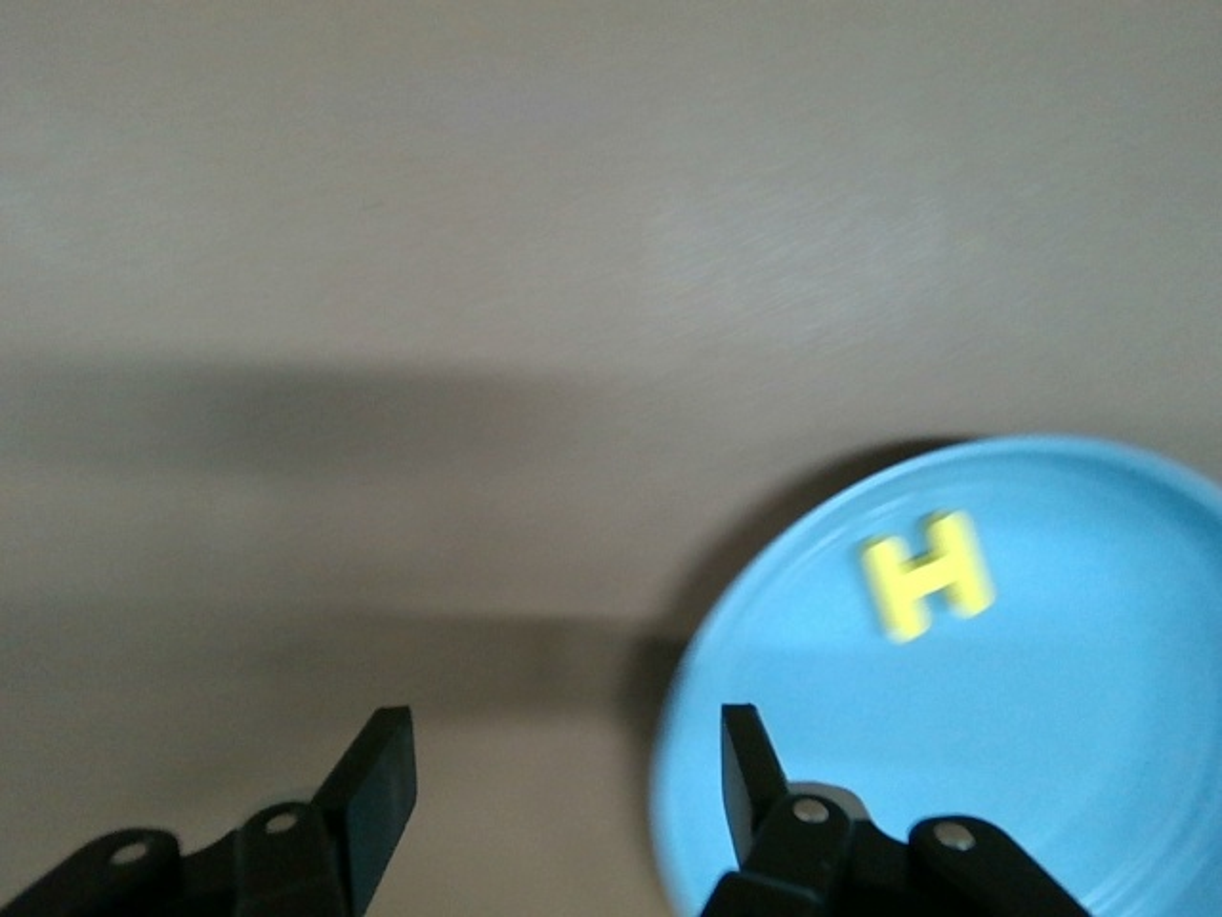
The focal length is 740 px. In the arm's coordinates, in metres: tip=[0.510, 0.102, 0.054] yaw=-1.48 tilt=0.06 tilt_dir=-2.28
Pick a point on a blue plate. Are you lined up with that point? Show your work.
Blue plate: pixel (1054, 715)
Going straight down, the gripper lands at: (569, 631)
Error right in the picture ≈ 0.151 m
Error up in the picture ≈ -0.032 m
Picture right, in the arm's axes = (cos(yaw), sin(yaw)) = (cos(-1.48), sin(-1.48)) = (0.091, -0.996)
Picture up, in the arm's axes = (-sin(yaw), cos(yaw)) = (0.996, 0.091)
Move = error right × picture right + error up × picture up = 0.151 × (0.091, -0.996) + (-0.032) × (0.996, 0.091) = (-0.018, -0.153) m
Goal = tip + move = (0.510, 0.102) + (-0.018, -0.153) = (0.492, -0.051) m
Distance to move = √((-0.018)² + (-0.153)²) = 0.154 m
Lined up (within 0.02 m)? 0.154 ≥ 0.02, so no
